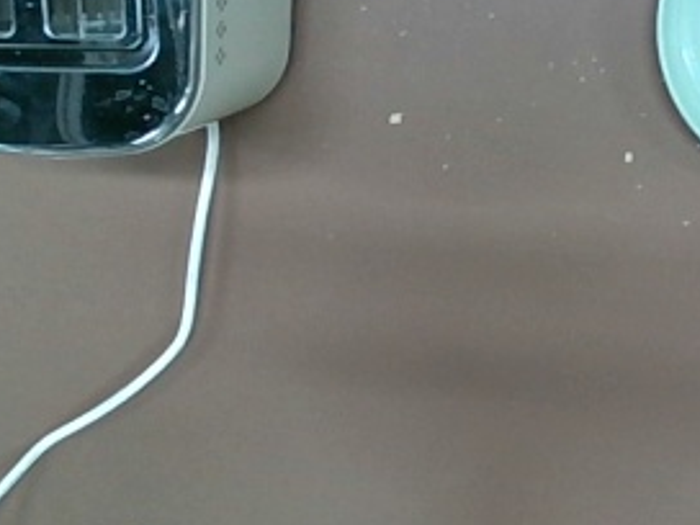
**Guess how far the surface at (526, 508) is from the lens. Give it in inches. Tell me briefly.**
The depth of the surface at (526, 508) is 27.6 inches.

**Guess how far the surface at (189, 279) is from the lens. Give it in inches. Tell me briefly.**
The depth of the surface at (189, 279) is 27.3 inches.

**Guess how far the surface at (405, 212) is from the lens. Give it in inches. Tell me briefly.**
The depth of the surface at (405, 212) is 25.8 inches.

**Guess how far the surface at (425, 431) is from the lens. Give it in inches. Tell me briefly.**
The depth of the surface at (425, 431) is 27.5 inches.

**Guess how far the surface at (199, 446) is from the lens. Give it in inches. Tell me briefly.**
The depth of the surface at (199, 446) is 28.9 inches.

**Guess how far the surface at (518, 479) is from the lens. Give it in inches. Tell me briefly.**
The depth of the surface at (518, 479) is 27.4 inches.

**Guess how far the surface at (140, 196) is from the lens. Give it in inches. Tell me briefly.**
The surface at (140, 196) appears at a camera distance of 27.1 inches.

